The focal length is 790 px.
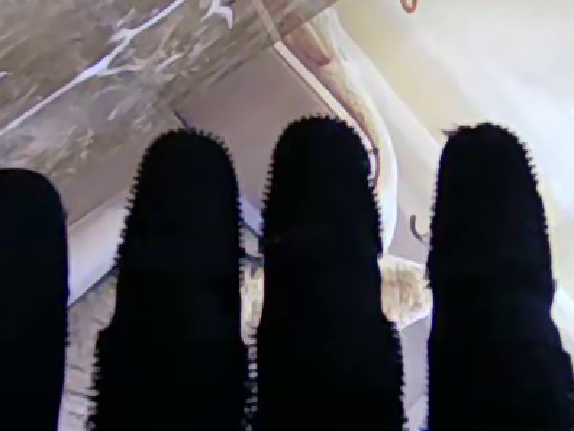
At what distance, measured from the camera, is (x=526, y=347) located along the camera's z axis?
98 millimetres

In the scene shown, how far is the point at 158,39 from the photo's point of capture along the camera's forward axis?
1.280 ft

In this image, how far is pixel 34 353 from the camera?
3.71 inches

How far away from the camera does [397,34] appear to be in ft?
1.935

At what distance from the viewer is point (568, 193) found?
56.7 centimetres

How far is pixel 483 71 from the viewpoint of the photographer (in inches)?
23.17

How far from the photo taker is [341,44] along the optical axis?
57.7 centimetres

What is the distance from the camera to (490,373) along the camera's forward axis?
96 millimetres

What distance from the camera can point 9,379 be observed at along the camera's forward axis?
0.091 meters
